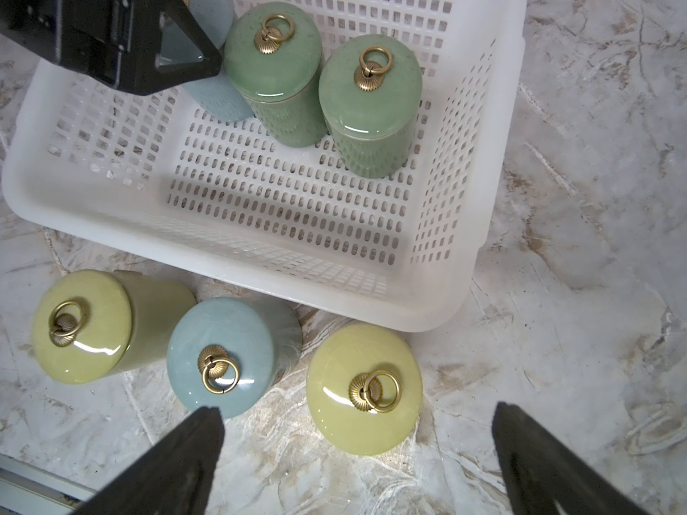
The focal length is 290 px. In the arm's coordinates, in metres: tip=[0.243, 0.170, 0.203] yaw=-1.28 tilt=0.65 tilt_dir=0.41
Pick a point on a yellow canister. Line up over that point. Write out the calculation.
Yellow canister: at (363, 356)
Going straight down, the gripper lands at: (373, 368)
Error right in the image: about -0.007 m
Error up in the image: about 0.005 m
Image right, in the arm's axes = (cos(yaw), sin(yaw)) = (cos(-1.28), sin(-1.28)) = (0.287, -0.958)
Image up, in the arm's axes = (-sin(yaw), cos(yaw)) = (0.958, 0.287)
Move = error right * image right + error up * image up = -0.007 * (0.287, -0.958) + 0.005 * (0.958, 0.287) = (0.003, 0.008) m
New position = tip + move = (0.243, 0.170) + (0.003, 0.008) = (0.246, 0.178) m
Distance to move = sqrt(0.003^2 + 0.008^2) = 0.009 m
Already lined up (within 0.02 m)? 0.009 < 0.02, so yes
